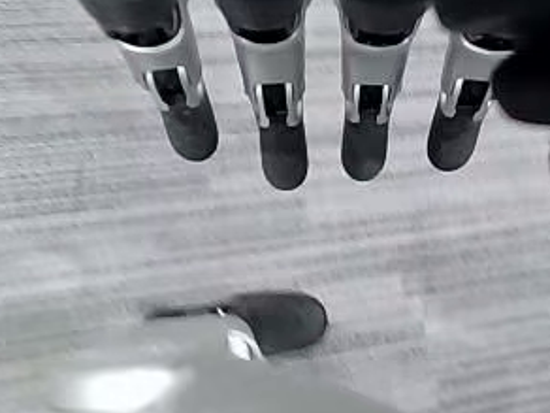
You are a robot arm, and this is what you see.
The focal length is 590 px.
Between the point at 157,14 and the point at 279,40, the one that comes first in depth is the point at 157,14.
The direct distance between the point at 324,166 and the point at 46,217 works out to 0.27 m.
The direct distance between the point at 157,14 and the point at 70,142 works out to 0.49 m.
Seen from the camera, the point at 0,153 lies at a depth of 0.56 m.
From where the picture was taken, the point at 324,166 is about 0.59 m away.
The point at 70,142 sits 0.57 m from the camera.
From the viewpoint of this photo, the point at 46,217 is 0.56 m away.
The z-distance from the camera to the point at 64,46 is 0.58 m.
